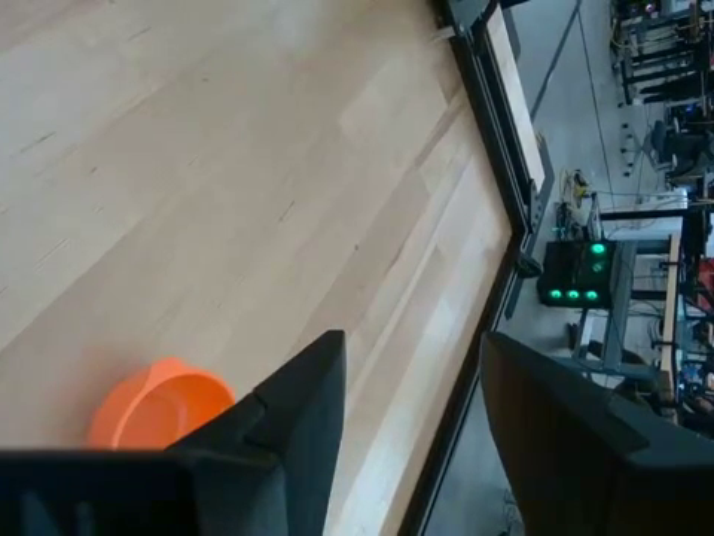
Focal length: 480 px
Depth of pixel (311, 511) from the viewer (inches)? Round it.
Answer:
The camera is 3 in from pixel (311, 511).
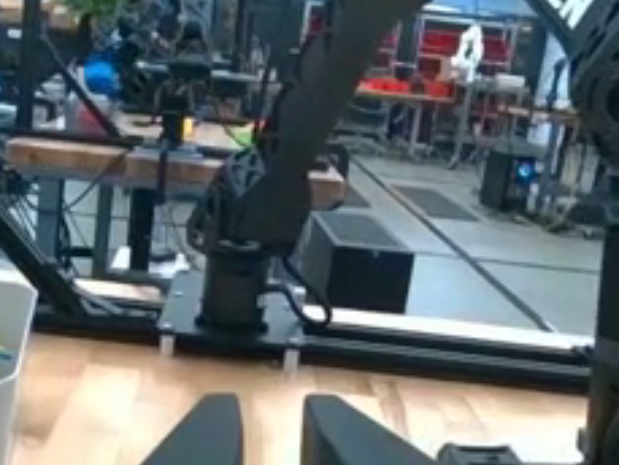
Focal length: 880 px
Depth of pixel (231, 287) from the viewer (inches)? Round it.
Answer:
The camera is 29 in from pixel (231, 287).
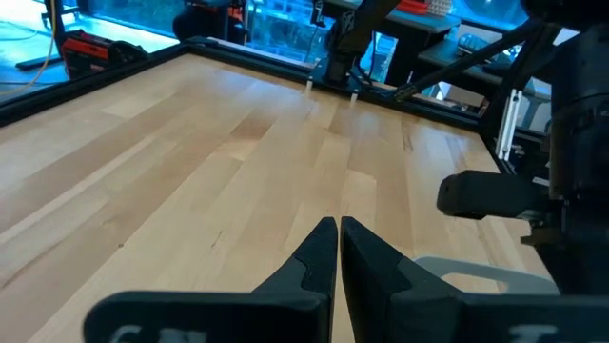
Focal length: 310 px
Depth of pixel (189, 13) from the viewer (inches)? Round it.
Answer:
The camera is 98 in from pixel (189, 13).
